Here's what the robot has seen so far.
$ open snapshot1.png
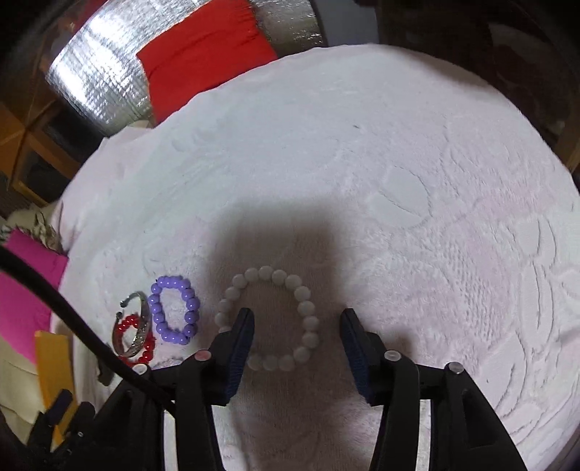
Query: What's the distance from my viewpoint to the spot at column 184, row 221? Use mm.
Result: 191 millimeters
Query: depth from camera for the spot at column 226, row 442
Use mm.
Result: 105 millimeters
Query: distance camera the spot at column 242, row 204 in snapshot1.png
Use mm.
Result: 175 millimeters
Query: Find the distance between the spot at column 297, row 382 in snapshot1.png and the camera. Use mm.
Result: 112 millimeters
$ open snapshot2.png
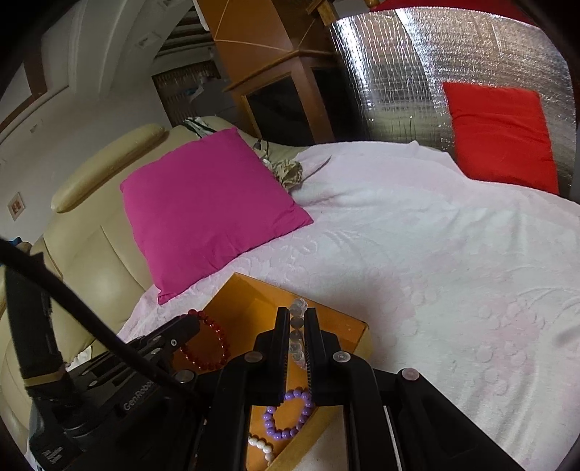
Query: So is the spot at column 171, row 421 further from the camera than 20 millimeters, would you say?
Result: yes
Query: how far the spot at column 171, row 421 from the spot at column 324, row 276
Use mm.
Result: 303 millimeters
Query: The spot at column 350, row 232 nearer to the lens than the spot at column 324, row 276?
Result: no
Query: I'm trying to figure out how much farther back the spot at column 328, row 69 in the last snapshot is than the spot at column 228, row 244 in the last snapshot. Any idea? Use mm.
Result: 216 millimeters
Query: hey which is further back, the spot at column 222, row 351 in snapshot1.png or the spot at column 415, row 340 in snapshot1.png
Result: the spot at column 415, row 340 in snapshot1.png
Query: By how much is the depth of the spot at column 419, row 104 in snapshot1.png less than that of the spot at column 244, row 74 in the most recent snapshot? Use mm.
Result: 527 millimeters
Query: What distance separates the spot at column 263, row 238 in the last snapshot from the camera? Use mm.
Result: 462 millimeters
